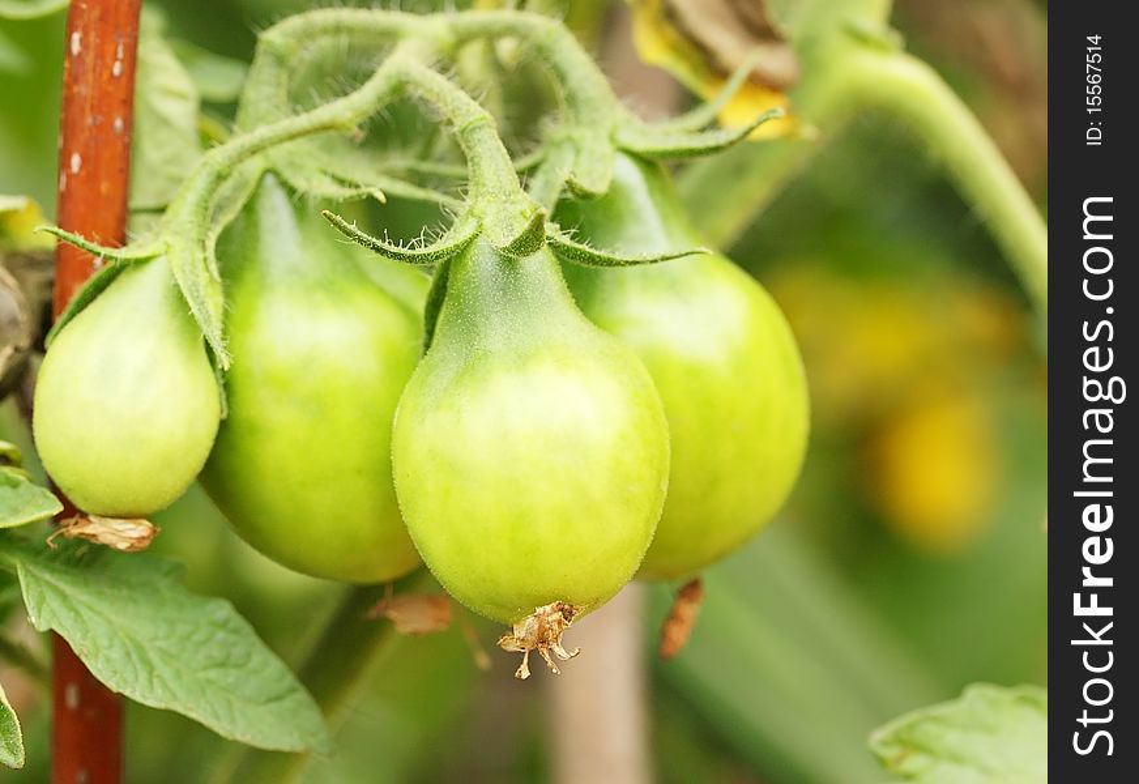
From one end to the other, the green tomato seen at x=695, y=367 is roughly 5.0 centimeters.
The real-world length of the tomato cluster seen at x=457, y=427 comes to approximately 9.0 centimeters.
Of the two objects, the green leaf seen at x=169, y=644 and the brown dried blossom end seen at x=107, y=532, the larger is the green leaf.
